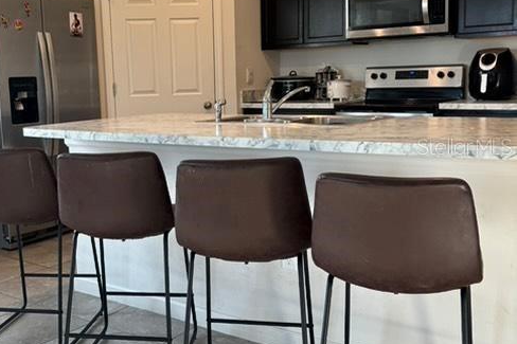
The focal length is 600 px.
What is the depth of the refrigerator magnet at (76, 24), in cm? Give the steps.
Edge pixels: (75, 11), (76, 37)
Real size ~ 19.8 cm
Size in the image = sqrt((76 - 75)**2 + (37 - 11)**2) = 26 px
Distance = focal length * real size / size in the image = 600 * 19.8 / 26 = 456.9 cm
